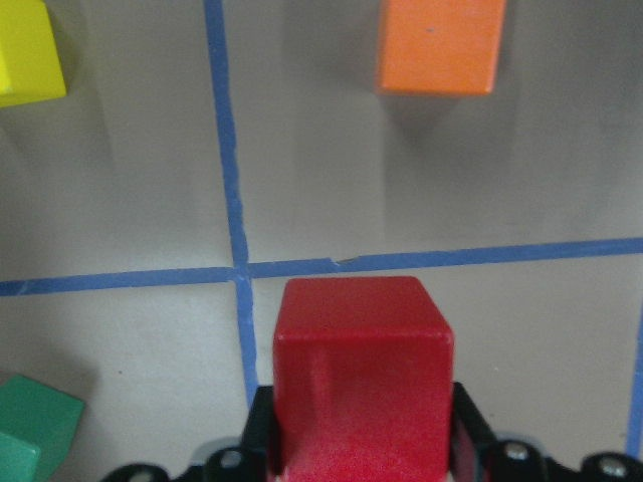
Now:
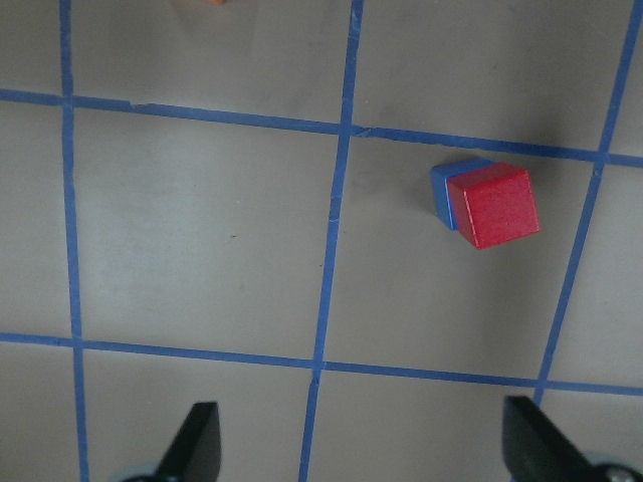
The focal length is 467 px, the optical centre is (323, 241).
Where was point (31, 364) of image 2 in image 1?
out of view
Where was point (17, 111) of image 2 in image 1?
[173, 298]
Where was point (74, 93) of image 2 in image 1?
[251, 261]
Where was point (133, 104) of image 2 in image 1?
[336, 261]
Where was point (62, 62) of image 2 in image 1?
[230, 221]
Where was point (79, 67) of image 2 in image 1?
[255, 224]
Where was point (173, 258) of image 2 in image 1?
hidden
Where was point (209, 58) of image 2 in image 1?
[445, 178]
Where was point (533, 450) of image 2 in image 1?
on the gripper
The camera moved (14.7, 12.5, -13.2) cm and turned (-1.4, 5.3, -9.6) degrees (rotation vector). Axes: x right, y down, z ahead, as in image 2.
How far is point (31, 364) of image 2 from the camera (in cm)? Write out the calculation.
Match in image 1: out of view, so can't triangulate
Depth by eye ≈ 48.1 cm
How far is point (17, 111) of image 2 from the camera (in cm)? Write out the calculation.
Match in image 1: (173, 298)
Lens distortion: small
With the camera's turn undone = (173, 298) rotated by (1.4, -5.3, 9.6) degrees = (117, 258)
Parallax in y = 258 - 111 = 147 px
Pixels from centre = 258 - 241 = 17 px
Depth = (focal length · move down - pixels from centre · move ahead) / parallax = (467 · 12.5 - 17 · (-13.2)) / 147 = (5837.5 - (-224.4)) / 147 = 6061.9 / 147 = 41.2 cm
